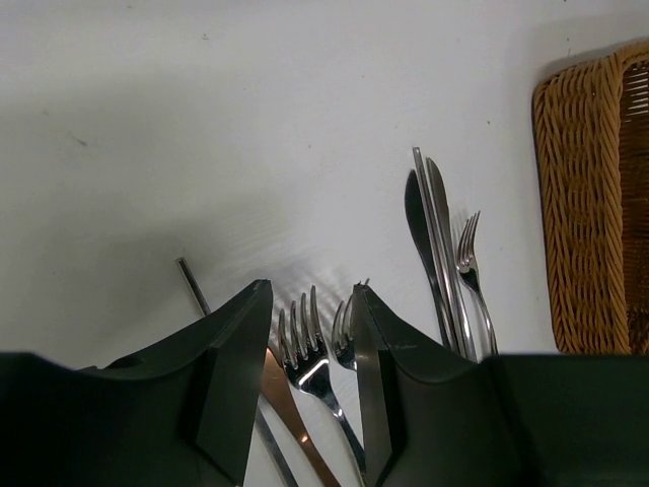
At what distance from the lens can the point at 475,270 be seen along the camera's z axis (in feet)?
0.95

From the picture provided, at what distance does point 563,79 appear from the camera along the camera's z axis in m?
0.32

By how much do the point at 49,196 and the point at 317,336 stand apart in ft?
0.42

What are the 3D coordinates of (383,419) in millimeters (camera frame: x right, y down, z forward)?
(11, 31, 71)

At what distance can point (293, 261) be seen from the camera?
192mm

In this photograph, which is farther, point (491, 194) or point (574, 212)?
point (574, 212)

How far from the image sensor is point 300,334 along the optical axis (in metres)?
0.20

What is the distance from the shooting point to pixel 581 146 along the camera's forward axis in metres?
0.31

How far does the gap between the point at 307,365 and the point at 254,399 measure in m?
0.08

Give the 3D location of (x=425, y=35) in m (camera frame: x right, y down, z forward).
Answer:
(0.062, -0.131, 0.244)

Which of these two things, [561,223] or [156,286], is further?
[561,223]

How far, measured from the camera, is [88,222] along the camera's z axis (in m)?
0.14

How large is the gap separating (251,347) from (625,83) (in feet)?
1.42

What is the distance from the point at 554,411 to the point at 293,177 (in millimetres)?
168

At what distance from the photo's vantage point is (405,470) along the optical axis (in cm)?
6.7

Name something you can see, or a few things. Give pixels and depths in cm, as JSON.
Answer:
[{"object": "small fork", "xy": [471, 262], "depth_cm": 28.6}, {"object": "thin stick", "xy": [191, 284], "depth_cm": 16.0}, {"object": "brownish blade", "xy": [289, 406], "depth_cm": 19.3}]

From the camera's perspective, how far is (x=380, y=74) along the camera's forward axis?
8.72 inches

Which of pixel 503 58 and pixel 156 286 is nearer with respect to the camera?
pixel 156 286
